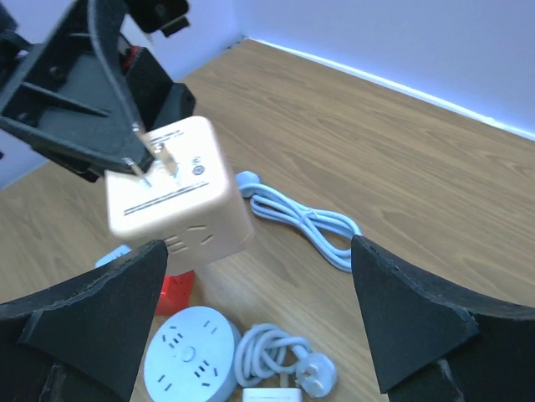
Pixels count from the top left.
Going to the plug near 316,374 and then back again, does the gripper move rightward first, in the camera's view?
yes
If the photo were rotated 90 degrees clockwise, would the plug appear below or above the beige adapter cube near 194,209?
below
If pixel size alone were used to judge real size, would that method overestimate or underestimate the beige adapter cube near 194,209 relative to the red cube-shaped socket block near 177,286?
overestimate
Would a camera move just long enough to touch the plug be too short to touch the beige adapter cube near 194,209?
no
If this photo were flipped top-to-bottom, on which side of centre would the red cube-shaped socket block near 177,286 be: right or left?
left
